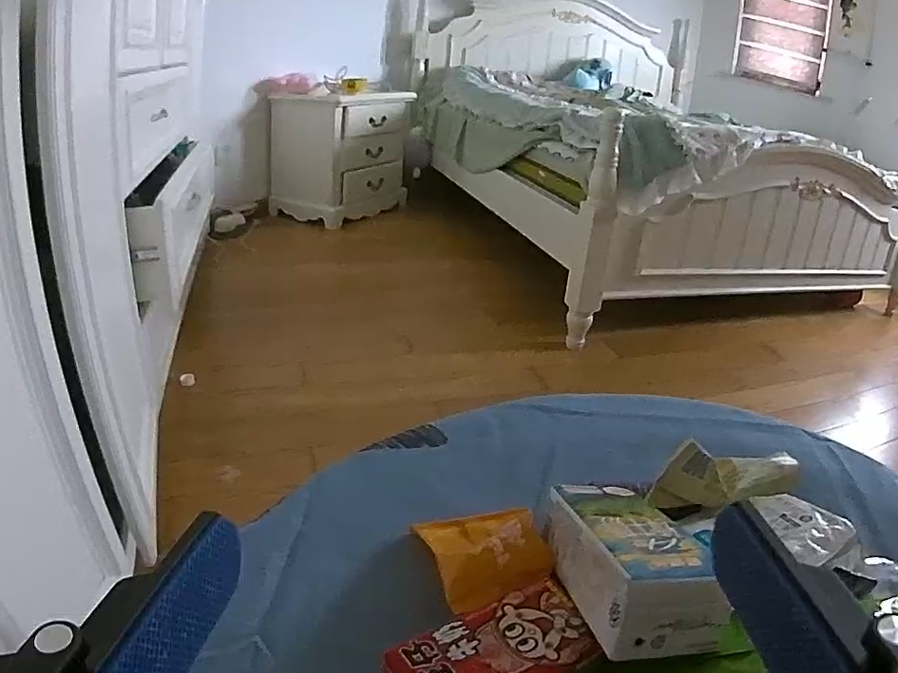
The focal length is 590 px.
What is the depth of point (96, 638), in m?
0.064
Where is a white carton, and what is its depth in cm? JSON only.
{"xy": [633, 567], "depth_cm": 20.5}
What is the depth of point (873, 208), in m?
2.021
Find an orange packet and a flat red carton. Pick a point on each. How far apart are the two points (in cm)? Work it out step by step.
Orange packet: at (481, 552), depth ~ 28.0 cm
Flat red carton: at (490, 662), depth ~ 21.6 cm
Gap across the image ~ 2.7 cm
Depth gap = 28.0 - 21.6 = 6.4 cm
Straight-line distance = sqrt(gap across the image**2 + depth gap**2) = sqrt(2.7**2 + 6.4**2) = 6.9 cm
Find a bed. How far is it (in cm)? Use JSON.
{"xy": [680, 192], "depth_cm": 163.1}
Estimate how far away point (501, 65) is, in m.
3.234
